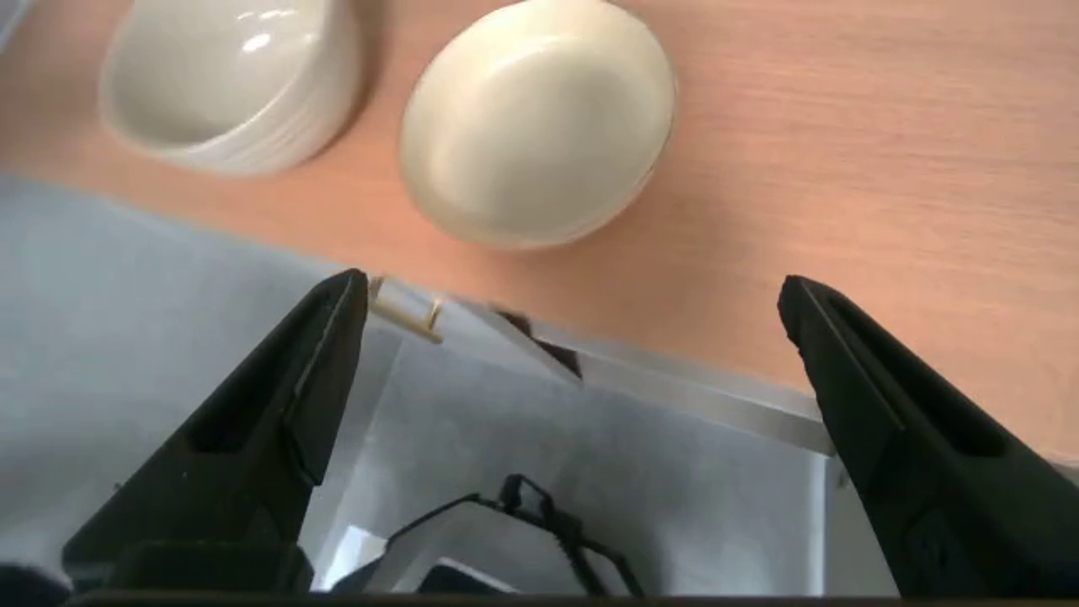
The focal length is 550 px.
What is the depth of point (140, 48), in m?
0.318
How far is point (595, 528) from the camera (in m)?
0.956
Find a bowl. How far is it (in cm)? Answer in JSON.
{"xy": [536, 123], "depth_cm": 26.6}
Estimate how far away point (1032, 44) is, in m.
0.216
